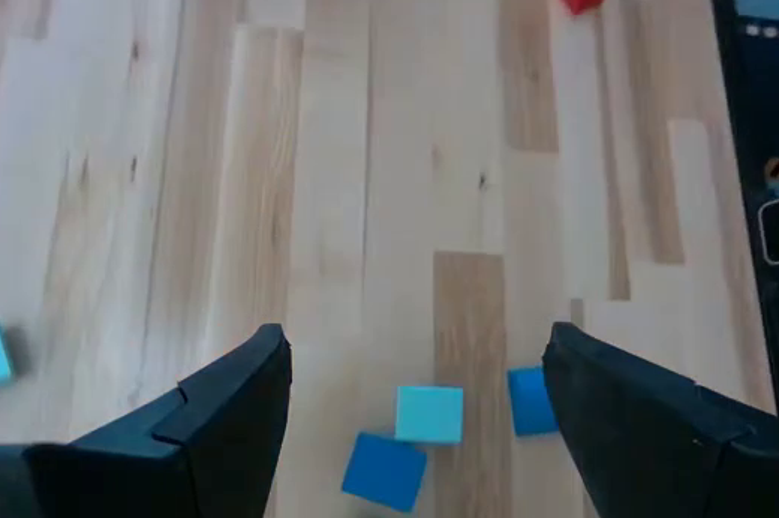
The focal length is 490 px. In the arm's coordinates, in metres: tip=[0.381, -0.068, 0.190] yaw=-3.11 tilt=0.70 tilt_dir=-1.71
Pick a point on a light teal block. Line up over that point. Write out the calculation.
Light teal block: at (429, 403)
Going straight down, the gripper lands at: (348, 402)
Error right in the picture ≈ 0.043 m
Error up in the picture ≈ -0.001 m
Picture right, in the arm's axes = (cos(yaw), sin(yaw)) = (cos(-3.11), sin(-3.11)) = (-1.000, -0.032)
Picture up, in the arm's axes = (-sin(yaw), cos(yaw)) = (0.032, -1.000)
Move = error right × picture right + error up × picture up = 0.043 × (-1.000, -0.032) + (-0.001) × (0.032, -1.000) = (-0.043, 0.000) m
Goal = tip + move = (0.381, -0.068) + (-0.043, 0.000) = (0.338, -0.068) m
Length of the move = √((-0.043)² + 0.000²) = 0.043 m
Lined up to begin with (within 0.02 m)? 0.043 ≥ 0.02, so no
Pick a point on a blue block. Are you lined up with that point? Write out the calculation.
Blue block: at (388, 463)
Going straight down, the gripper lands at: (348, 402)
Error right in the picture ≈ 0.020 m
Error up in the picture ≈ -0.032 m
Picture right, in the arm's axes = (cos(yaw), sin(yaw)) = (cos(-3.11), sin(-3.11)) = (-1.000, -0.032)
Picture up, in the arm's axes = (-sin(yaw), cos(yaw)) = (0.032, -1.000)
Move = error right × picture right + error up × picture up = 0.020 × (-1.000, -0.032) + (-0.032) × (0.032, -1.000) = (-0.021, 0.031) m
Goal = tip + move = (0.381, -0.068) + (-0.021, 0.031) = (0.360, -0.037) m
Length of the move = √((-0.021)² + 0.031²) = 0.037 m
Lined up (within 0.02 m)? 0.037 ≥ 0.02, so no
